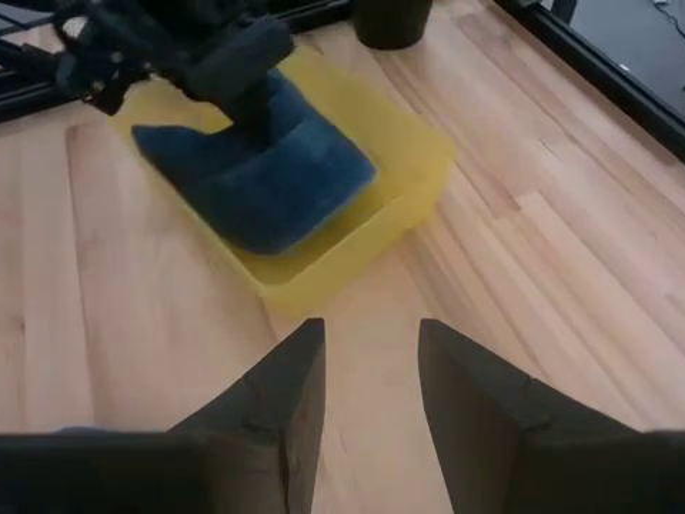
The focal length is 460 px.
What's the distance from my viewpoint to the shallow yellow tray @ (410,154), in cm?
approximately 39.7cm
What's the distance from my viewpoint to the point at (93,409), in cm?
approximately 32.2cm
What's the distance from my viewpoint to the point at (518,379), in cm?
approximately 7.6cm
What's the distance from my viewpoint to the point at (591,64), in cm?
approximately 47.9cm
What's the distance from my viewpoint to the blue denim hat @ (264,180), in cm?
approximately 34.2cm
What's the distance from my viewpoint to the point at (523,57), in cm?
approximately 51.4cm
